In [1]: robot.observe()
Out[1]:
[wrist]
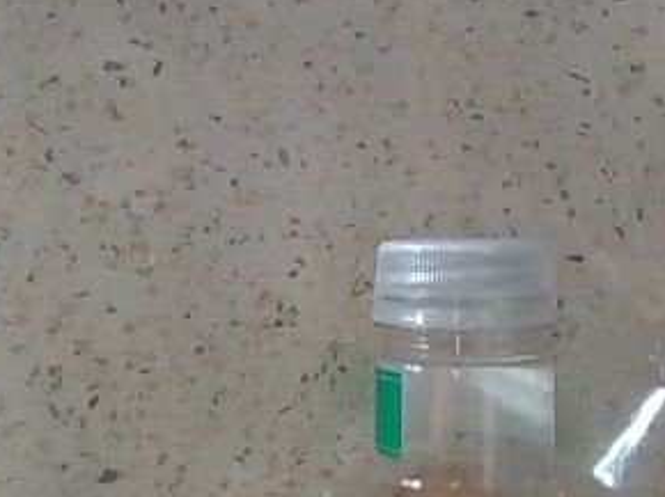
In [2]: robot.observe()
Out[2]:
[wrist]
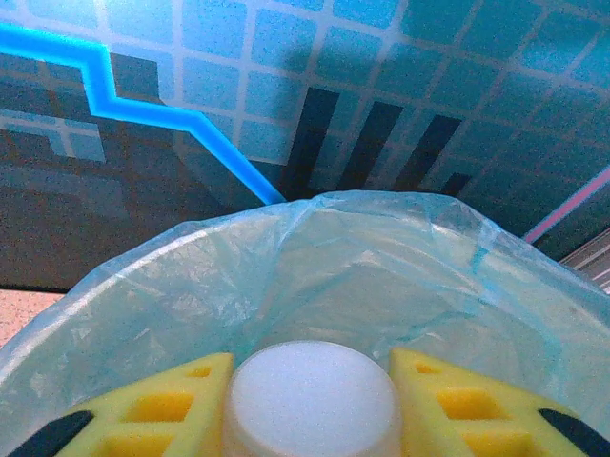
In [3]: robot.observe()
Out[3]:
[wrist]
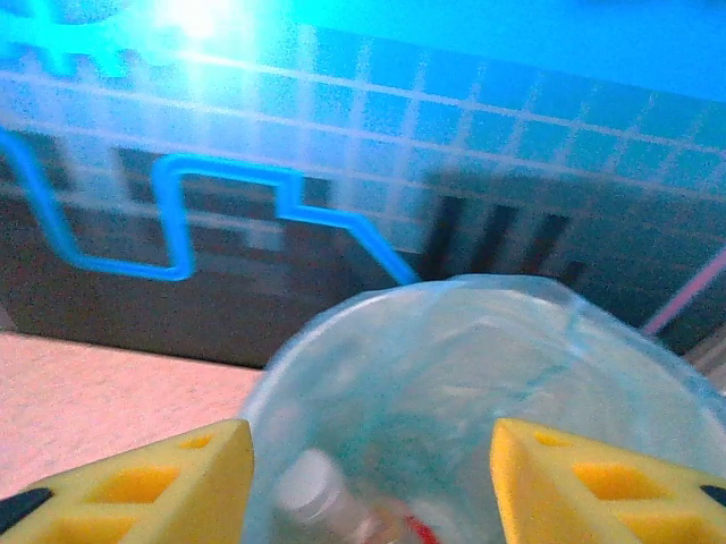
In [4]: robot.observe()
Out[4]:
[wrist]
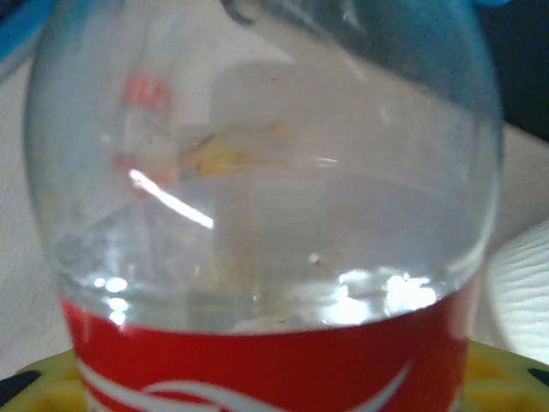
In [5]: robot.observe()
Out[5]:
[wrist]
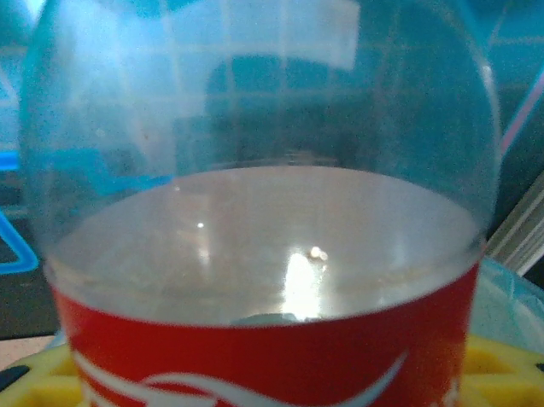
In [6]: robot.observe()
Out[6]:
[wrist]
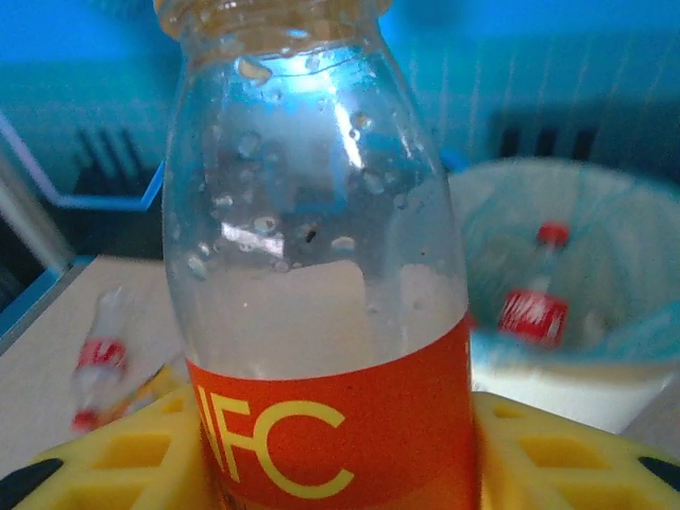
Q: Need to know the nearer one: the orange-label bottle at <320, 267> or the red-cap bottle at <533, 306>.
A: From the camera's viewpoint, the closer of the orange-label bottle at <320, 267> and the red-cap bottle at <533, 306> is the orange-label bottle.
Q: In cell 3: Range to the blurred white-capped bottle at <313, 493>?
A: The blurred white-capped bottle at <313, 493> lies at roughly 241mm from the camera.
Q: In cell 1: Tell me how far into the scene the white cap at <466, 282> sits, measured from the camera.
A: Relative to the camera, the white cap at <466, 282> sits at a depth of 187mm.
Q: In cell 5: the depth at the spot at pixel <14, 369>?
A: Measured from the camera, the spot at pixel <14, 369> is 62mm away.
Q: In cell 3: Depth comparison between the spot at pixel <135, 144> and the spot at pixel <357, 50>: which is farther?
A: Of the spot at pixel <135, 144> and the spot at pixel <357, 50>, the more remote from the camera is the spot at pixel <135, 144>.
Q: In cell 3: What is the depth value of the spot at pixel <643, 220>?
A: The spot at pixel <643, 220> has a depth from the camera of 351mm.
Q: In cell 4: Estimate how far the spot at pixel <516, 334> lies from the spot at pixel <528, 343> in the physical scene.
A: The spot at pixel <516, 334> lies at a distance from the spot at pixel <528, 343> of about 15mm.
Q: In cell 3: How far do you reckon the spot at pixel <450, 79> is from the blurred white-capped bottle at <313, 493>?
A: The distance separating the spot at pixel <450, 79> and the blurred white-capped bottle at <313, 493> is roughly 265mm.
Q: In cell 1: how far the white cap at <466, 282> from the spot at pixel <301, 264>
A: Measured point to point, the white cap at <466, 282> and the spot at pixel <301, 264> are 53mm apart.
